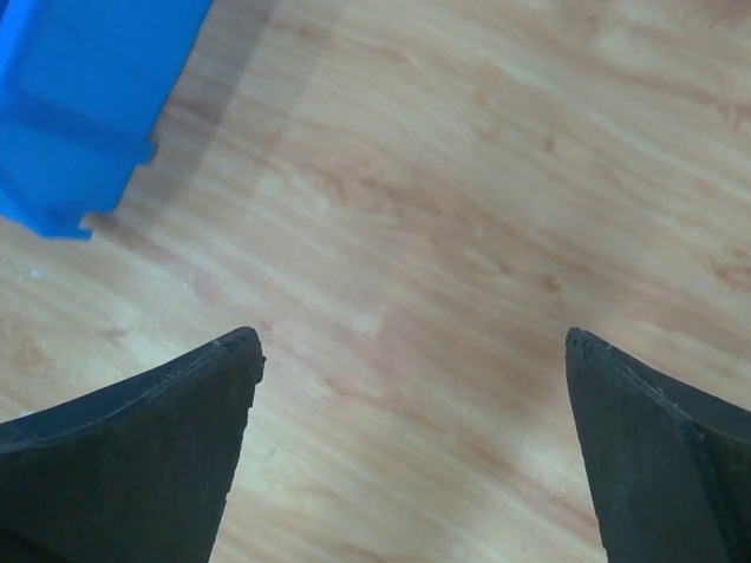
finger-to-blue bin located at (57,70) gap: 249mm.
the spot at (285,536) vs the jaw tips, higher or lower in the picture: Lower.
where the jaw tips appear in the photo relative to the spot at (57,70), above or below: Below.
